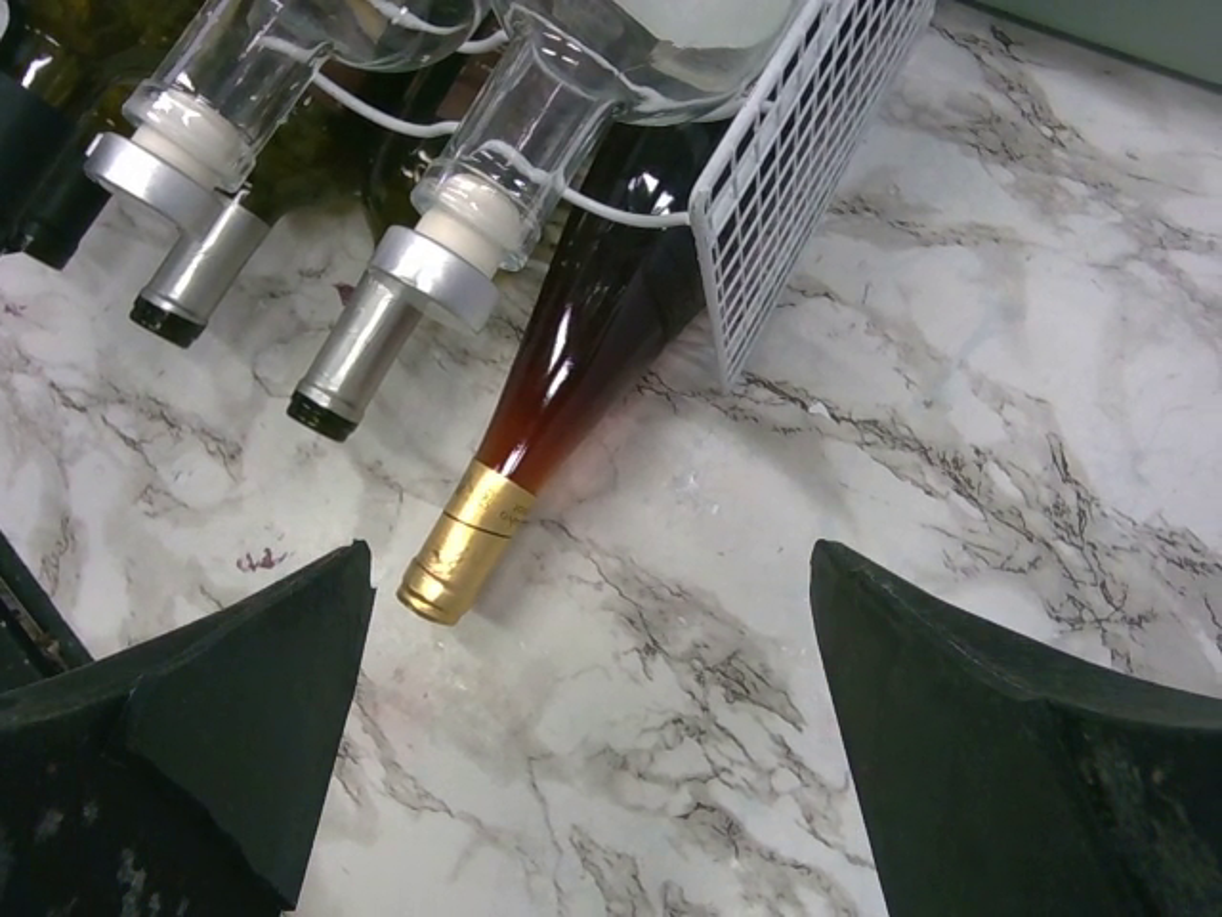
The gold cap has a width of 3 centimetres.
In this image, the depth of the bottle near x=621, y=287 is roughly 28 centimetres.
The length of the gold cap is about 6 centimetres.
